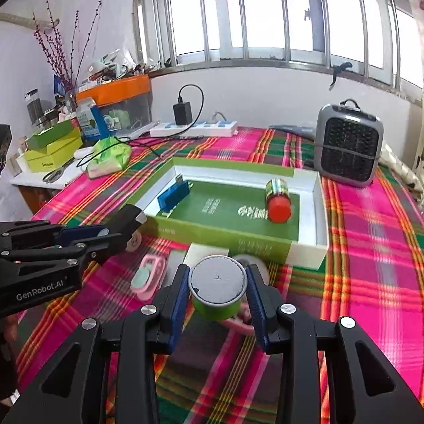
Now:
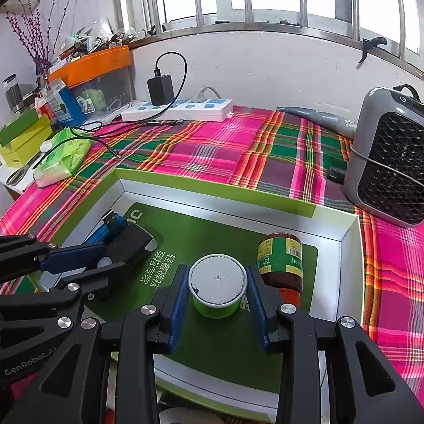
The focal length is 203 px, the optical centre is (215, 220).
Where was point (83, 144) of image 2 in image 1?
[126, 149]
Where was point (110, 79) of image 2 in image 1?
[134, 102]
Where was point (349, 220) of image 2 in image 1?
[315, 175]
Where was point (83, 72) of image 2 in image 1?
[113, 94]
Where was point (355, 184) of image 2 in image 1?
[318, 161]
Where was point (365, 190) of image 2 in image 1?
[325, 164]
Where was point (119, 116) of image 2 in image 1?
[146, 133]
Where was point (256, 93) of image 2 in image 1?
[253, 117]
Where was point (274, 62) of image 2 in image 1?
[266, 91]
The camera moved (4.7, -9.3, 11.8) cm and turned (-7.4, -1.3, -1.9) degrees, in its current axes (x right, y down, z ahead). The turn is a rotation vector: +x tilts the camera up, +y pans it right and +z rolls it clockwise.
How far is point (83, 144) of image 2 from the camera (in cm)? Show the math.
Same point in image 1: (126, 149)
Lens distortion: too large to triangulate
Depth: about 29.7 cm
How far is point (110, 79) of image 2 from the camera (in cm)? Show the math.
Same point in image 1: (134, 102)
Lens distortion: too large to triangulate
Depth: about 43.5 cm
